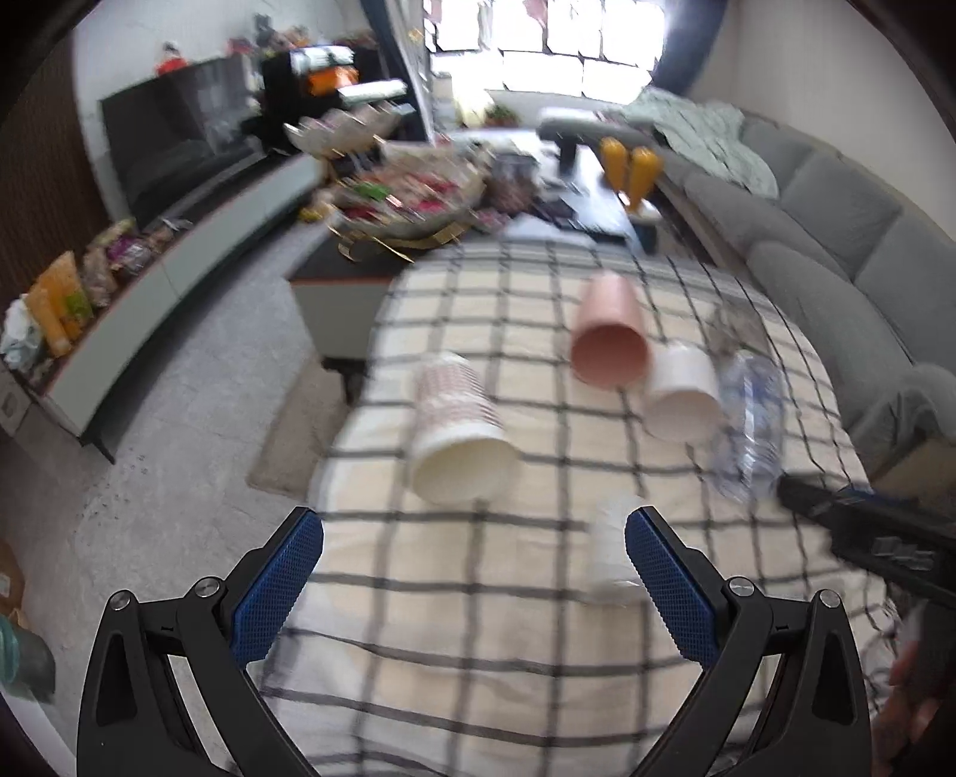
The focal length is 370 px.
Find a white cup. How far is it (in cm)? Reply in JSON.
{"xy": [682, 392], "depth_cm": 23.9}
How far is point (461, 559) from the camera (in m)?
0.227
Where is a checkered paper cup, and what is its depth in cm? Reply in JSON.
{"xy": [463, 457], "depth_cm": 21.9}
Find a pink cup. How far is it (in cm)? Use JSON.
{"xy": [609, 343], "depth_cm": 29.3}
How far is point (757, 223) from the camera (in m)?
0.878
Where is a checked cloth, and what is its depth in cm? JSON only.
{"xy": [443, 641], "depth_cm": 19.2}
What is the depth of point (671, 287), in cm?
41.6
